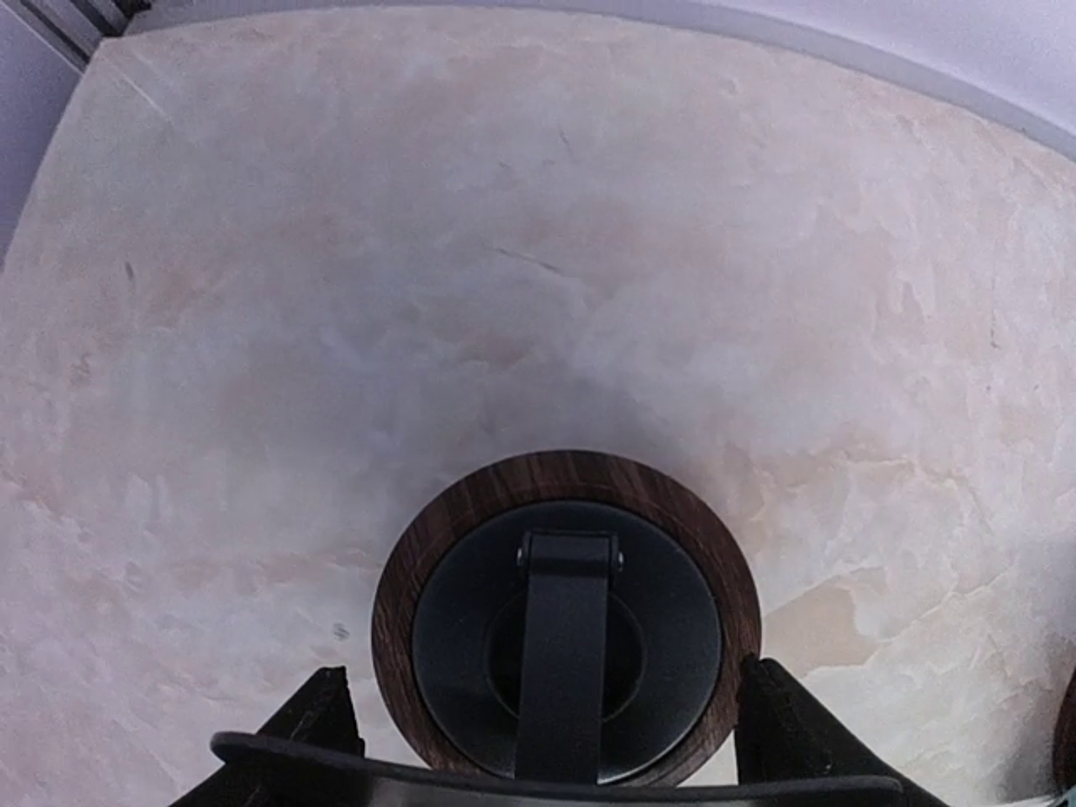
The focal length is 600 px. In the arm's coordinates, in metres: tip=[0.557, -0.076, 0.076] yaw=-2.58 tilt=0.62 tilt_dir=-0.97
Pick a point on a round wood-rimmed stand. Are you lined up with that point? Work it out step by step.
Round wood-rimmed stand: at (441, 540)
Where the gripper would land, going straight down: (546, 698)
Error right in the image ≈ -0.023 m
Error up in the image ≈ 0.027 m
Image right, in the arm's axes = (cos(yaw), sin(yaw)) = (cos(-2.58), sin(-2.58)) = (-0.846, -0.533)
Image up, in the arm's axes = (-sin(yaw), cos(yaw)) = (0.533, -0.846)
Move = error right × image right + error up × image up = -0.023 × (-0.846, -0.533) + 0.027 × (0.533, -0.846) = (0.034, -0.011) m
Target = tip + move = (0.557, -0.076) + (0.034, -0.011) = (0.591, -0.087) m
Length of the move = √(0.034² + (-0.011)²) = 0.036 m
Lined up (within 0.02 m)? 0.036 ≥ 0.02, so no
